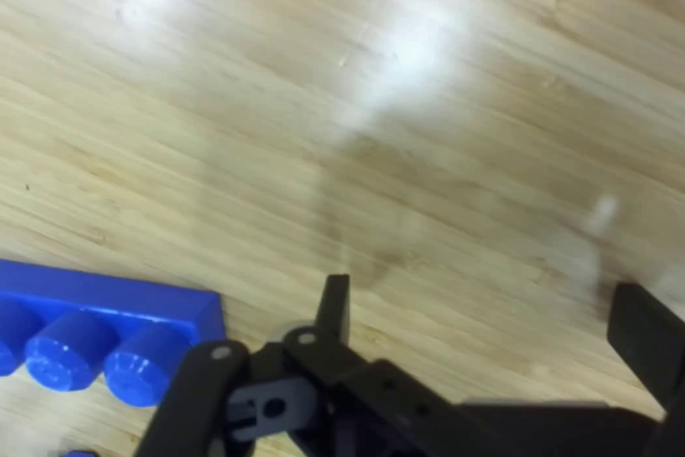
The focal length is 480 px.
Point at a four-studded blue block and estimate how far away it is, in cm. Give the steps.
Position in the image: (79, 324)
Edges: (88, 386), (105, 276)
Size in pixels = √((105 − 88)² + (386 − 276)²) = 111 px
Real size ≈ 4.3 cm
Distance from the camera = focal length × real size ÷ size in pixels = 480 × 4.3 ÷ 111 = 18.6 cm
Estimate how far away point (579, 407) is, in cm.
9.7
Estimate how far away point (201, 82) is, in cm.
14.9
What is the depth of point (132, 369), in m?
0.169
